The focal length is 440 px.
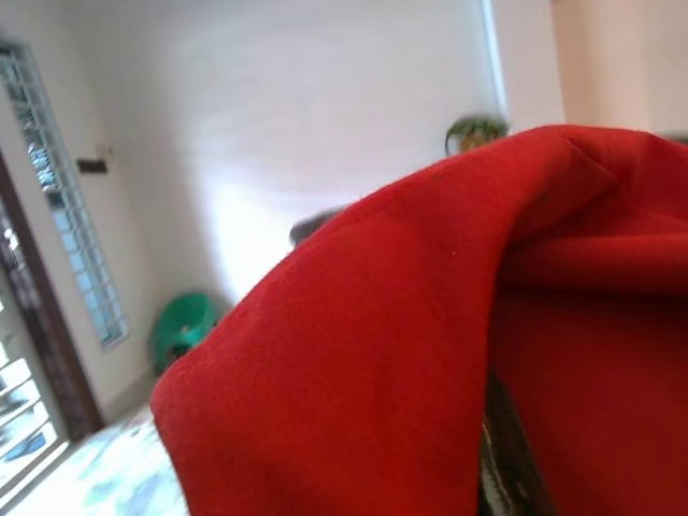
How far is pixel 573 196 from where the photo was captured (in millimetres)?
90

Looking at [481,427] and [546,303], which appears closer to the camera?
[481,427]

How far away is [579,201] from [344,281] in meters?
0.058

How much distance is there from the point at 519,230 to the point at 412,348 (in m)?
0.038

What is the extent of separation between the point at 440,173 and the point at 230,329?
4.4 centimetres

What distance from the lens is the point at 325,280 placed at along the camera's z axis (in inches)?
2.58

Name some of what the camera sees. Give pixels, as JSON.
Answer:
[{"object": "green stool", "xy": [184, 327]}, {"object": "louvred window", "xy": [53, 204]}, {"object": "pale wall", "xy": [291, 119]}]

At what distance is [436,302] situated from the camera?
6.6 centimetres

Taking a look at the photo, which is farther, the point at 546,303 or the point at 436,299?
the point at 546,303

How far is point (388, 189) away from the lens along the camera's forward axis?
0.252ft

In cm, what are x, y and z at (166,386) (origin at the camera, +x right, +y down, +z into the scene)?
(-2.8, 2.0, 6.7)

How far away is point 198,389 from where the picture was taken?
2.46 inches

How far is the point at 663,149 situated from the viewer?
0.100m

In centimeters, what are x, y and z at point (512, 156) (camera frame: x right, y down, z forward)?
(3.1, -1.8, 8.0)

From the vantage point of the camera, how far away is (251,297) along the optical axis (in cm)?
7.2

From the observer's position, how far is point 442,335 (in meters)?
0.064
